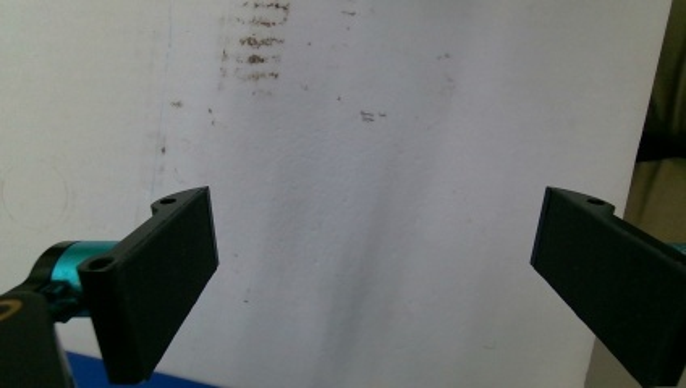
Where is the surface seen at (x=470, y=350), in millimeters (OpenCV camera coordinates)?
(81, 100, 224)

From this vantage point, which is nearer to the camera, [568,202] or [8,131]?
[568,202]

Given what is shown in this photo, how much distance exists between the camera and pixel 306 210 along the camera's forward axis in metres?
0.228

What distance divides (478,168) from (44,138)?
0.293 m

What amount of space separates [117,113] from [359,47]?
168 millimetres

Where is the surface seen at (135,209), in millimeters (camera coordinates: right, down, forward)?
(-142, 10, 238)

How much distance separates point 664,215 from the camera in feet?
1.087

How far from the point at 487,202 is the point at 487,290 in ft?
0.182

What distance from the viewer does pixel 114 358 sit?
0.066 metres

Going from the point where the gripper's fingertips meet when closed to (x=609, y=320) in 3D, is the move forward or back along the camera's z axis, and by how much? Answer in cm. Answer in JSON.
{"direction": "back", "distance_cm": 3.8}

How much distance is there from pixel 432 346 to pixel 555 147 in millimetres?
146

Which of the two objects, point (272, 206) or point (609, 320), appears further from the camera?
point (272, 206)

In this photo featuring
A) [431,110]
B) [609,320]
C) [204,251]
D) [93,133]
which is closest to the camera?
[609,320]

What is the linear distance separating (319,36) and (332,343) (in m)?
0.199

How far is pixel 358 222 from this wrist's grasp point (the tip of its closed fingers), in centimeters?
11.3

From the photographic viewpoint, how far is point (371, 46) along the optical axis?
0.219m

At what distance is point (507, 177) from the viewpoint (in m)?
0.216

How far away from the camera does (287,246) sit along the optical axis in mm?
231

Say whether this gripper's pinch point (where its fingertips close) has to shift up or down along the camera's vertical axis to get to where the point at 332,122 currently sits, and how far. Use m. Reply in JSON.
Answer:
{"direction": "up", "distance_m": 0.053}

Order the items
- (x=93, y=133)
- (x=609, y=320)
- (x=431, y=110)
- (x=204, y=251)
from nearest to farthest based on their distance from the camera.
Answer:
(x=609, y=320) < (x=204, y=251) < (x=431, y=110) < (x=93, y=133)

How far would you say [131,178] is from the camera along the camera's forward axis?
0.238m

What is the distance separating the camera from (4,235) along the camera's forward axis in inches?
9.80

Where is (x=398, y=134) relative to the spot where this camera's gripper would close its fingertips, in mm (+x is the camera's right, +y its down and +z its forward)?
(25, -45, 107)

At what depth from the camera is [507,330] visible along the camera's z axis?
8.71 inches

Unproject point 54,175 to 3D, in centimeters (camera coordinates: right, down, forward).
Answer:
(-20.2, -1.3, 24.3)

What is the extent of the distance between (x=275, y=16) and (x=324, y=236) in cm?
14.4
